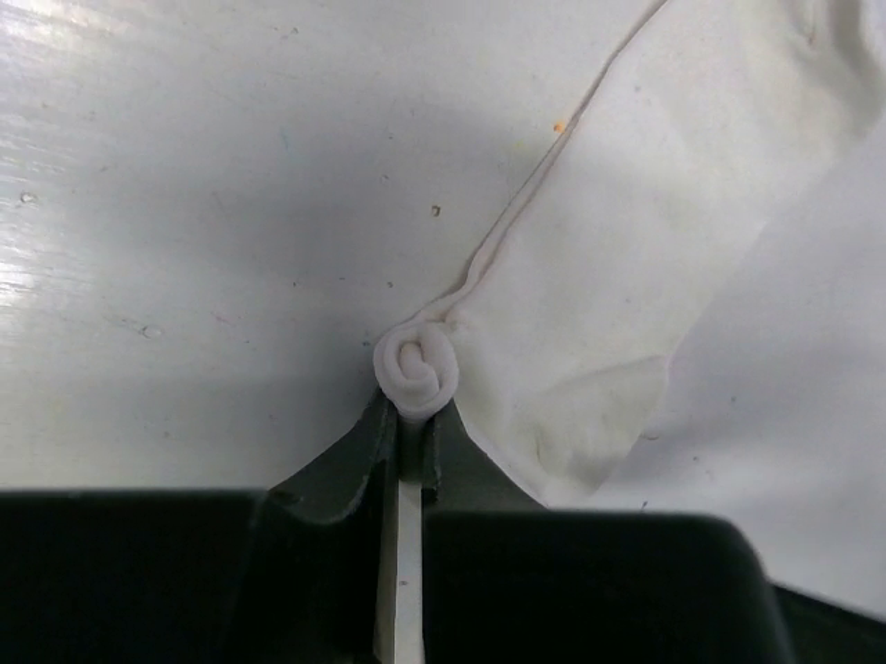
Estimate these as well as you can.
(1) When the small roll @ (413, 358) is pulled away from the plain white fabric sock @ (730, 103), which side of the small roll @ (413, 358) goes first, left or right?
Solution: Left
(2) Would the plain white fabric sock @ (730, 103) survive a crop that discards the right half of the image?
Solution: No
